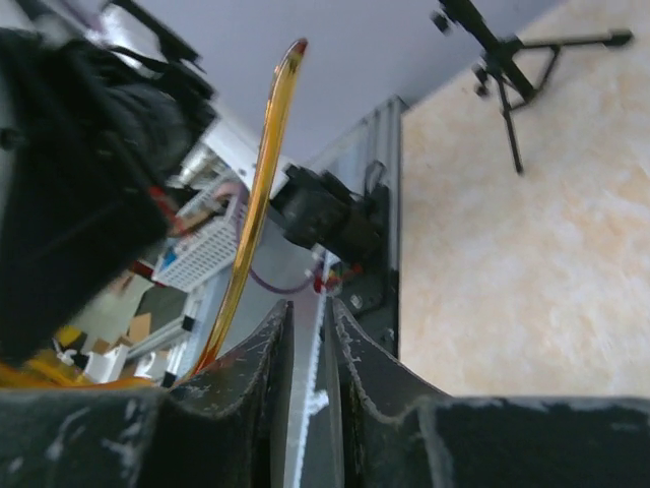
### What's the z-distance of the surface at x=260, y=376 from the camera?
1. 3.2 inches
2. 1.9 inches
1.

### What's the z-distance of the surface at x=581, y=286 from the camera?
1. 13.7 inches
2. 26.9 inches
1.

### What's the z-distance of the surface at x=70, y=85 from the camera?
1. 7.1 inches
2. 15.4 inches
1.

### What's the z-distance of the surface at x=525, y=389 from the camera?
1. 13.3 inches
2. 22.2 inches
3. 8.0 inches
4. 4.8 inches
1.

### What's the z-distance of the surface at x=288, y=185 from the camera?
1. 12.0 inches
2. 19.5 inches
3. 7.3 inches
2.

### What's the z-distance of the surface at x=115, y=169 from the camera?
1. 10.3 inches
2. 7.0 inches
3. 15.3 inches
2.

